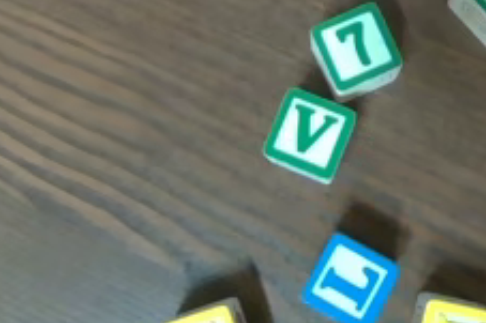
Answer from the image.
<question>How far is the blue cube at pixel (345,291) from me, looking through this camera (inches)? Answer in JSON.</question>
<answer>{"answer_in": 10.7}</answer>
<question>Any idea how wide the blue cube at pixel (345,291) is (inches)? Answer in JSON.</question>
<answer>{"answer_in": 1.1}</answer>
